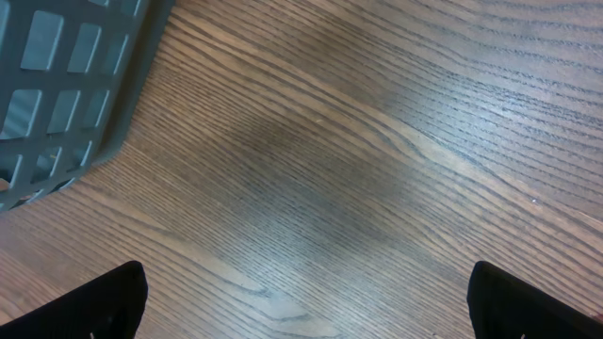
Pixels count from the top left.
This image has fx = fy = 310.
For alignment with the grey plastic basket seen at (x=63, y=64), how should the TCP move across and up or down in its own frame?
A) left 118 mm, down 54 mm
B) right 118 mm, up 54 mm
C) right 118 mm, down 54 mm
D) left 118 mm, up 54 mm
Answer:
D
how much further forward from the gripper tips to the grey plastic basket
A) 180 mm
B) 789 mm
C) 377 mm
D) 86 mm
Answer:
D
